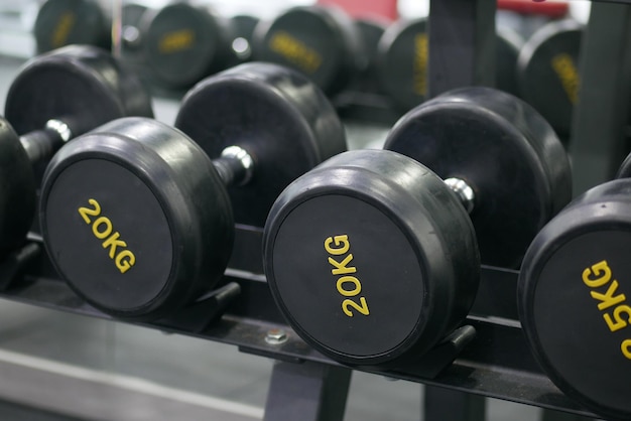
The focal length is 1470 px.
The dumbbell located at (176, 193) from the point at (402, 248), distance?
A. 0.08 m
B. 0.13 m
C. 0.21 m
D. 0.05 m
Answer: C
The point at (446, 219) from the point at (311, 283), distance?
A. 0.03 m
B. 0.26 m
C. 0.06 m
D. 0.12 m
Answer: D
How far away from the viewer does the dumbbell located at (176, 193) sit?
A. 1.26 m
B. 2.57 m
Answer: A
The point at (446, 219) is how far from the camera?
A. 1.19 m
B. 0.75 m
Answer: A
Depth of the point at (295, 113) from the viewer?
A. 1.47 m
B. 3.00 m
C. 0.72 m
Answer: A
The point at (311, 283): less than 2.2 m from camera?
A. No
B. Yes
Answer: B
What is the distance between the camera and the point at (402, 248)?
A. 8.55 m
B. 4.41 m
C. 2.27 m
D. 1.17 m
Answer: D
